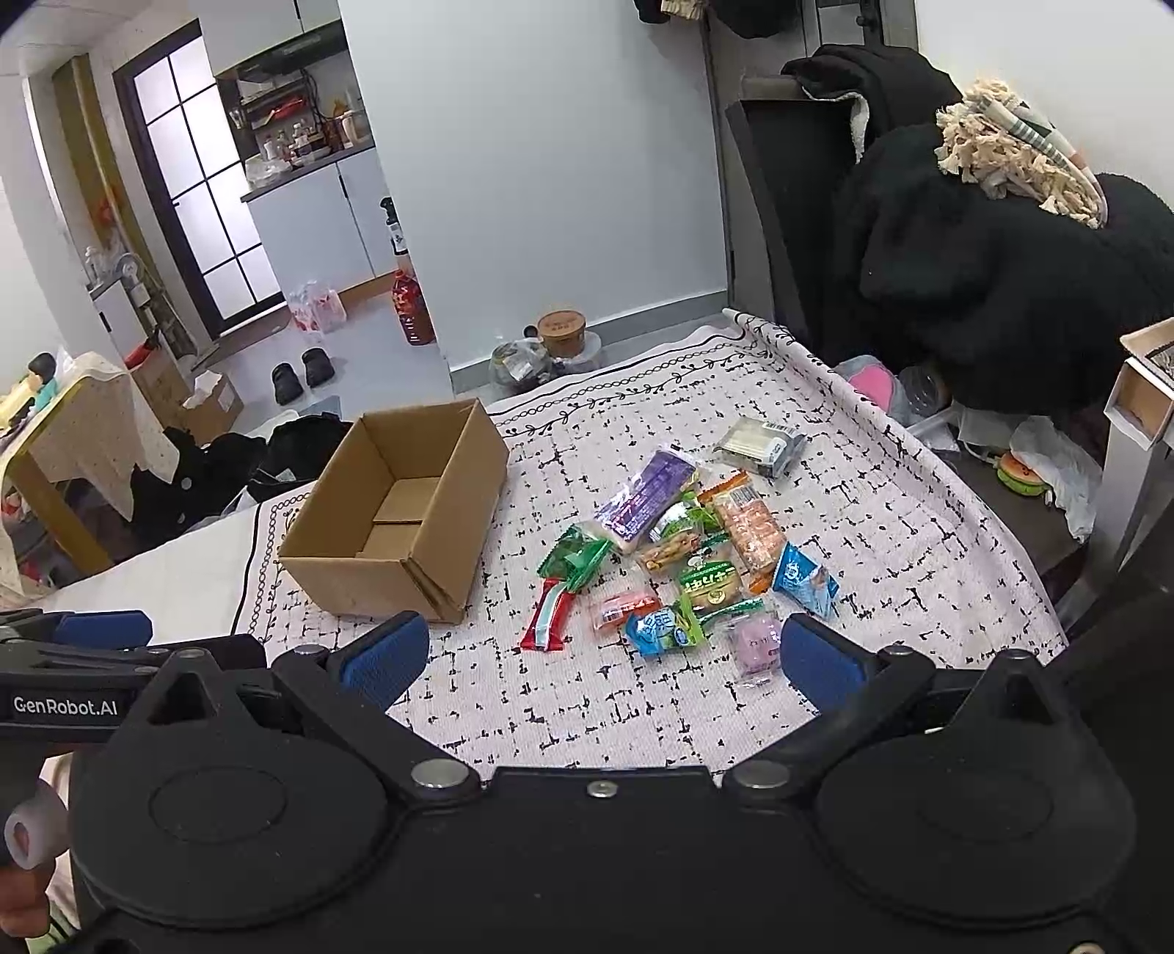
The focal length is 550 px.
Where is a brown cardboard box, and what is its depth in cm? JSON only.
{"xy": [389, 531], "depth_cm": 55.7}
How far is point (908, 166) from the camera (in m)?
0.434
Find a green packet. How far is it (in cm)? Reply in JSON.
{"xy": [577, 555], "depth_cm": 44.6}
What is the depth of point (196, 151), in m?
1.988
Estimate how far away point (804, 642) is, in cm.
11.1
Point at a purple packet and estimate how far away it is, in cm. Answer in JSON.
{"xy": [646, 494], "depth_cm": 48.0}
